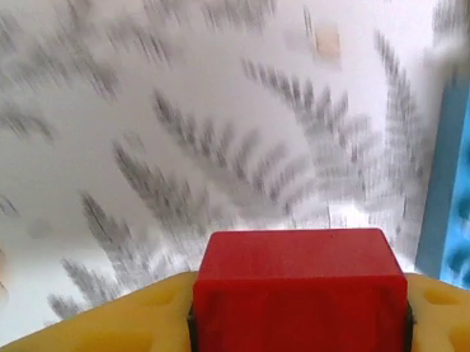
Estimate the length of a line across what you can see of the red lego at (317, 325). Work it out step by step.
True size ≈ 3.0 cm
Endpoints: (196, 325), (405, 325)
Size in the image = 405 − 196 = 209 px
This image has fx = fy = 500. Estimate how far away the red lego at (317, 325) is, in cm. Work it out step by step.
Distance = focal length × true size / size in the image = 500 × 3.0 / 209 = 7.2 cm
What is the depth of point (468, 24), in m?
0.16
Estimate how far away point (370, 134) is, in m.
0.16
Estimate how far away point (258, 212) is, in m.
0.16
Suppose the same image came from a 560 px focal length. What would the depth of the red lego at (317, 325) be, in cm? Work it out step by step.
Distance = focal length × true size / size in the image = 560 × 3.0 / 209 = 8.0 cm
